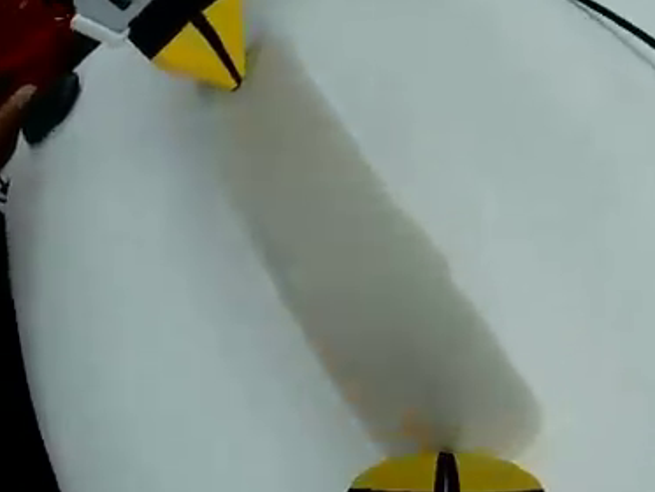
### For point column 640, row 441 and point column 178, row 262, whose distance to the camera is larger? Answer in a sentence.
Of point column 640, row 441 and point column 178, row 262, the camera is farther from point column 178, row 262.

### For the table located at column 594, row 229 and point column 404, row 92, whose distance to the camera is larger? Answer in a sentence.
Of the table located at column 594, row 229 and point column 404, row 92, the camera is farther from point column 404, row 92.

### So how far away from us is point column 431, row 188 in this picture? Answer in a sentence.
The photo places point column 431, row 188 at a depth of 16.5 cm.

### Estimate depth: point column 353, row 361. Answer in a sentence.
The depth of point column 353, row 361 is 15.2 cm.

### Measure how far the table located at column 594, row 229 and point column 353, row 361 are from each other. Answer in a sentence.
The distance separating the table located at column 594, row 229 and point column 353, row 361 is roughly 12.7 cm.

